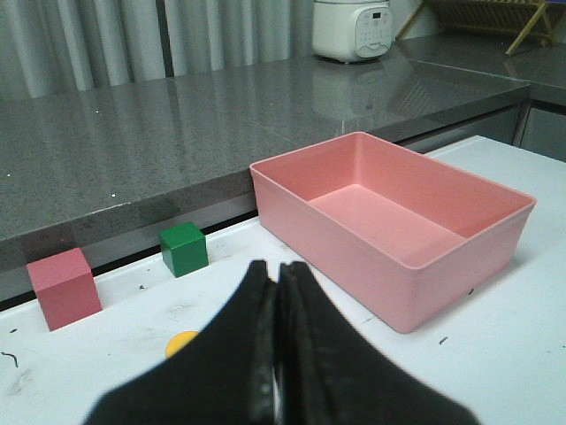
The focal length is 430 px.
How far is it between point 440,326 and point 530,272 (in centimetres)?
17.4

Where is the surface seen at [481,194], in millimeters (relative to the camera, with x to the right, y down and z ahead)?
(278, 2, 613)

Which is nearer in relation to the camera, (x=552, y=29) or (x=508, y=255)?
(x=508, y=255)

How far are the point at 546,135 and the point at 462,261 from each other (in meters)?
0.769

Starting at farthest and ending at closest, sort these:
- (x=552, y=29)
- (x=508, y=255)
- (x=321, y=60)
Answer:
(x=552, y=29)
(x=321, y=60)
(x=508, y=255)

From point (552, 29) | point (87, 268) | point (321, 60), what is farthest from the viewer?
point (552, 29)

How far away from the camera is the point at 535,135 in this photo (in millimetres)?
1095

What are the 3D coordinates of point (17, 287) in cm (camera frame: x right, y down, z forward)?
(-32.9, 11.6, 54.0)

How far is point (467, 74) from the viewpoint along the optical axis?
114.9cm

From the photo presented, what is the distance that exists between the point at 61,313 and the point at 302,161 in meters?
0.402

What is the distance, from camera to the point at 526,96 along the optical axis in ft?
3.516

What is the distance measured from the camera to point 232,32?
4.204 feet

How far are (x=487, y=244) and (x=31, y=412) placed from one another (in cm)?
50.9

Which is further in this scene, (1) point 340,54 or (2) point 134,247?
(1) point 340,54

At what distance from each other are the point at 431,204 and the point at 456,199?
0.048 m

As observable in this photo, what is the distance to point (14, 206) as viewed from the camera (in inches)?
22.53

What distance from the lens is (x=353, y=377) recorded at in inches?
2.64

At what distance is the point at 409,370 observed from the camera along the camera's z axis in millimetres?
446

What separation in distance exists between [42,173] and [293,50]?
0.969 meters

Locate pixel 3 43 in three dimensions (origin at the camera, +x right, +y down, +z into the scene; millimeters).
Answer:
(-632, -335, 983)

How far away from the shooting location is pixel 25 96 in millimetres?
1044

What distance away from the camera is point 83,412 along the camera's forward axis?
0.416 metres
